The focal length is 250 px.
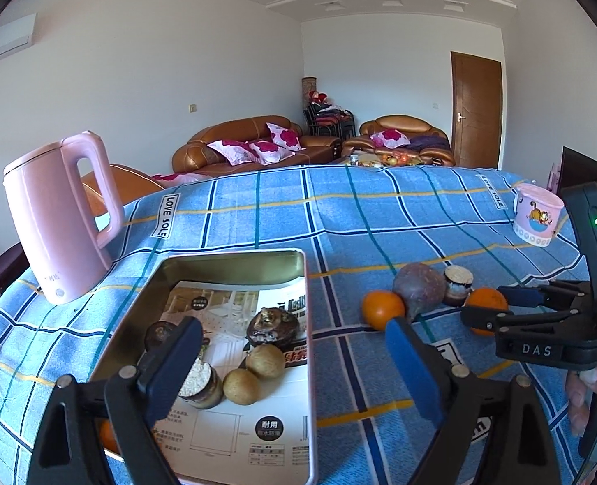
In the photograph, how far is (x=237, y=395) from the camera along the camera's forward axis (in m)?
0.137

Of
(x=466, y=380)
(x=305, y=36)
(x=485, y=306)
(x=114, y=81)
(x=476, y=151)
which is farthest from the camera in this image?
(x=305, y=36)

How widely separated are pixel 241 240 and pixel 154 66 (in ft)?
8.465

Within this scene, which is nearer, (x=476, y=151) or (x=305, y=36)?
(x=476, y=151)

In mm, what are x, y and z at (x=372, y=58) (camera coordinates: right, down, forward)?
(1234, -3054, 3215)

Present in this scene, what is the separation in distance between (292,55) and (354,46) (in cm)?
107.0

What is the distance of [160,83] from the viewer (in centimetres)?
185.0

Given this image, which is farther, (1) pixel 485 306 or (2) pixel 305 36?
(2) pixel 305 36

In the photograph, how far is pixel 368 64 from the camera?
329.7 centimetres

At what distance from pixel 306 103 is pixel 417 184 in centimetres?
413.3

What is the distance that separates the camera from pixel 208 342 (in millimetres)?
197

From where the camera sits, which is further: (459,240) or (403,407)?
(459,240)

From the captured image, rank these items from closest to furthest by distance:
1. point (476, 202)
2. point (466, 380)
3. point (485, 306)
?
point (466, 380) < point (485, 306) < point (476, 202)

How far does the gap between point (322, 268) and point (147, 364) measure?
0.225 metres

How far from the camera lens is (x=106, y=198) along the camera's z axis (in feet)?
0.871

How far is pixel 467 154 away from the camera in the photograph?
10.688 feet

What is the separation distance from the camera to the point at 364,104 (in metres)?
3.664

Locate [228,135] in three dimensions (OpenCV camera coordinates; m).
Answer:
(-0.748, -1.162, 2.483)

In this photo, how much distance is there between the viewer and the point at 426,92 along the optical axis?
3113mm

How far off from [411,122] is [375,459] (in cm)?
401.5

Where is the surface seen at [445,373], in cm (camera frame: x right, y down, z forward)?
(5.0, 4.4, 6.6)

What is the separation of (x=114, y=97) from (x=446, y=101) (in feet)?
14.292

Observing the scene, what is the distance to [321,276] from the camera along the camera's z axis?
10.49 inches
